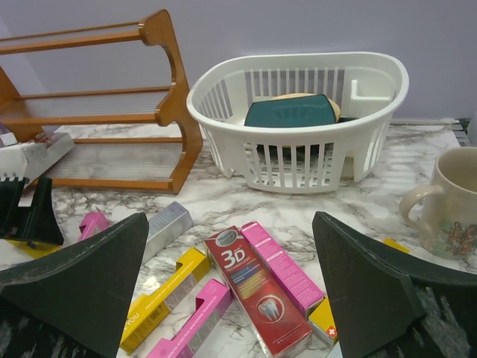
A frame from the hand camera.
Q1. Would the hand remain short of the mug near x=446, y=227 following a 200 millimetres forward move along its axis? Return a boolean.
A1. False

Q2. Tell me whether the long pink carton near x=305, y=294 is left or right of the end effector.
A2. Right

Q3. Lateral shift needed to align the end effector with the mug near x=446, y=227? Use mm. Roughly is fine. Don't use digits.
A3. Right by two hundred seventy-four millimetres

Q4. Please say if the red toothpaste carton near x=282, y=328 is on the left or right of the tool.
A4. Right

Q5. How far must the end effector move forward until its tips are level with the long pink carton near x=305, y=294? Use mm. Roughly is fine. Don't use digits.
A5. Forty-five millimetres

